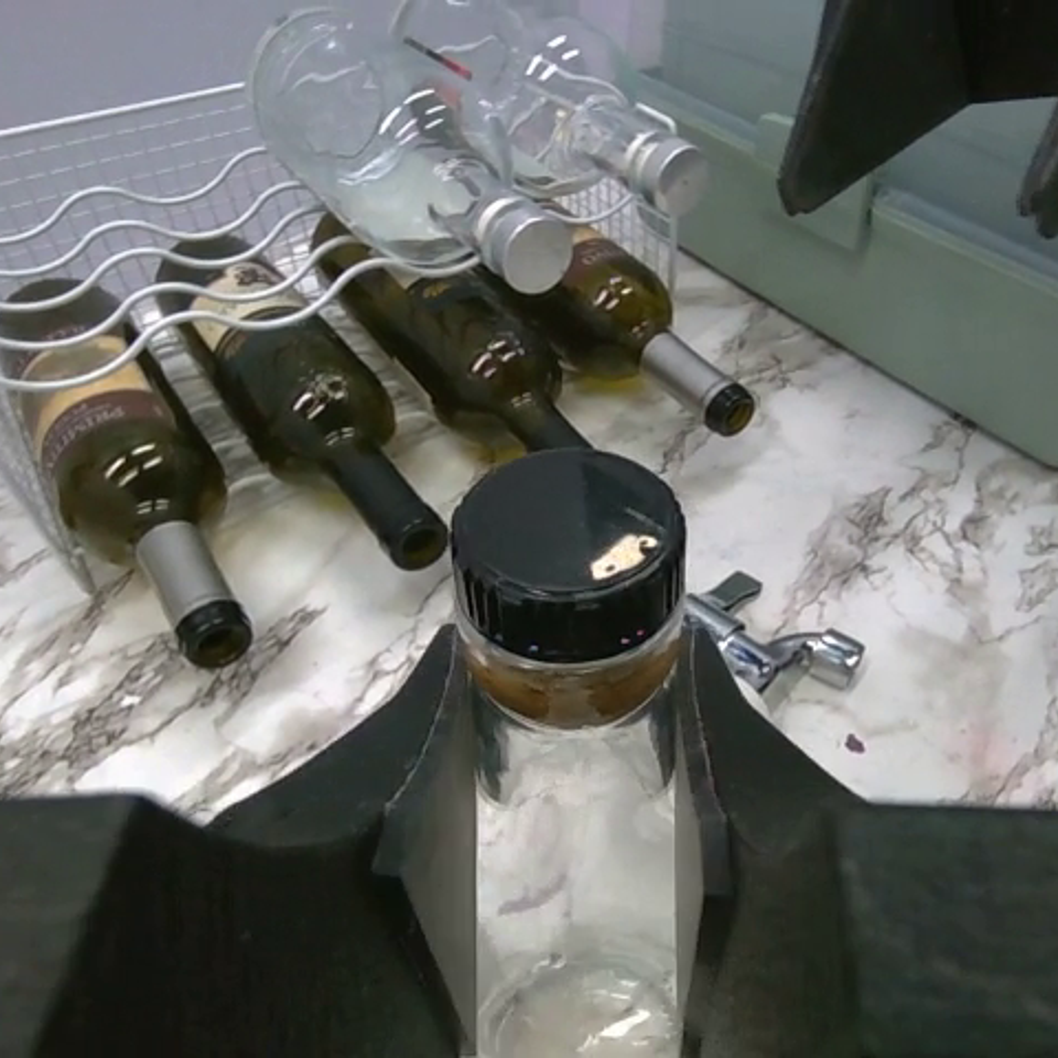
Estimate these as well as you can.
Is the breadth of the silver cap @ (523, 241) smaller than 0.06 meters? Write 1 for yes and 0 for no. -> 1
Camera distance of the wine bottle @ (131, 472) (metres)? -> It's 0.389 meters away.
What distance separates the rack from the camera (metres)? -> Somewhere near 0.473 meters.
